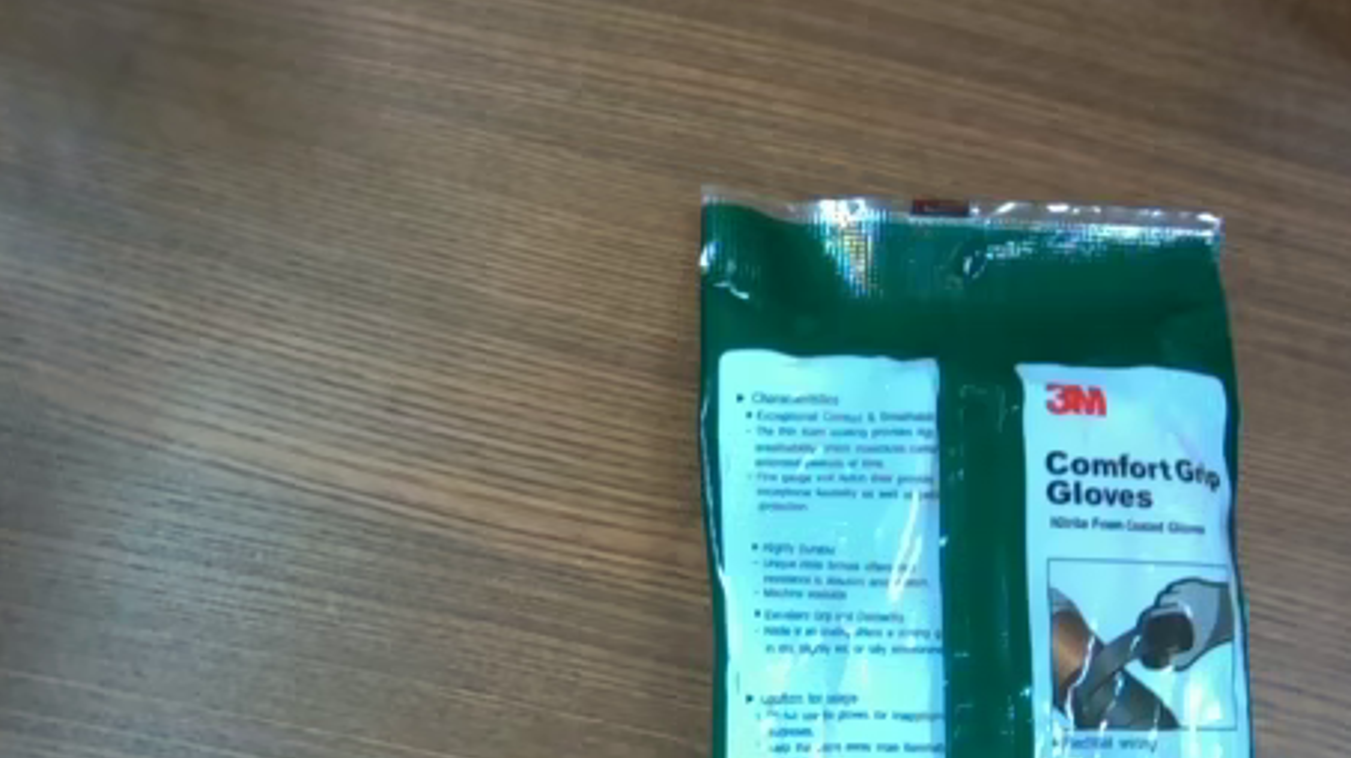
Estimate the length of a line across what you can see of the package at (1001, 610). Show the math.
True span ≈ 12.7 cm
Edge pixels: (718, 612), (1243, 610)
Span in the image = sqrt((1243 - 718)^2 + (612 - 610)^2) = 525 px
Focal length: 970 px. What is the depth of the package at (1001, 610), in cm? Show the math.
Depth = focal length * true span / span in the image = 970 * 12.7 / 525 = 23.5 cm
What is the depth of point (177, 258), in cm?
23.7
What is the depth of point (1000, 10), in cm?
25.8
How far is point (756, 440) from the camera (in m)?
0.229
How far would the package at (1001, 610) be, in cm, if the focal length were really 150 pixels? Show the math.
Depth = focal length * true span / span in the image = 150 * 12.7 / 525 = 3.6 cm
